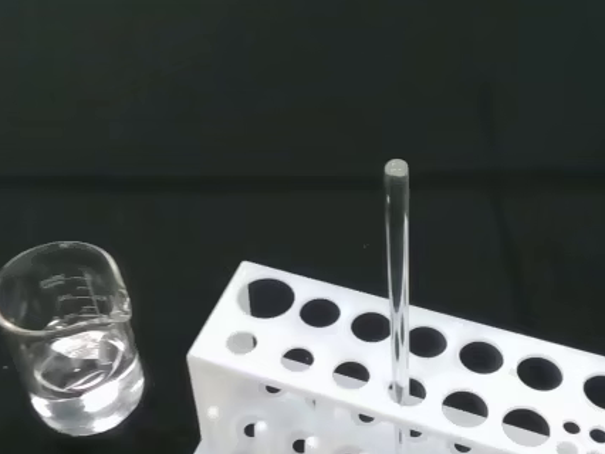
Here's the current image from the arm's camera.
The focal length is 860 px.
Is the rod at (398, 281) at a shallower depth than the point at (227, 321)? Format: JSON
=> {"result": true}
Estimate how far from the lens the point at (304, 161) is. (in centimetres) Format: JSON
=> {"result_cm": 67.4}
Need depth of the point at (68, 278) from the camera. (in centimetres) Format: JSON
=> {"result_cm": 49.5}
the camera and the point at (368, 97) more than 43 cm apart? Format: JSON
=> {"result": true}
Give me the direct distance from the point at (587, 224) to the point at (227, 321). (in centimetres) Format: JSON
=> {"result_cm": 29.8}
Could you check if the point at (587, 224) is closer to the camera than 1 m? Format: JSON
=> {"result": true}
